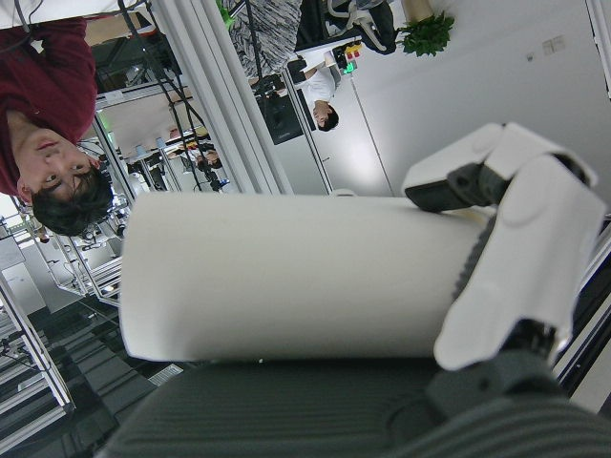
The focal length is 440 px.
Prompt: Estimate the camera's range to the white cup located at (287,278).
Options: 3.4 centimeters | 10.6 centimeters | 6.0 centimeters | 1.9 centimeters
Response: 10.6 centimeters

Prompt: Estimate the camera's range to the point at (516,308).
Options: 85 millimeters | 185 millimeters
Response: 85 millimeters

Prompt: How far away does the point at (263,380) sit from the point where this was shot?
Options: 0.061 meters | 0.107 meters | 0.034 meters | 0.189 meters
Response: 0.107 meters

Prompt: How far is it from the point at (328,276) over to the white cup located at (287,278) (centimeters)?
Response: 1.0 centimeters

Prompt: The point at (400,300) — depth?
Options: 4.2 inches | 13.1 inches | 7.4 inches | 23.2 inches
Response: 4.2 inches

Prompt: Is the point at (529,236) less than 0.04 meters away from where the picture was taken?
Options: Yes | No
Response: No

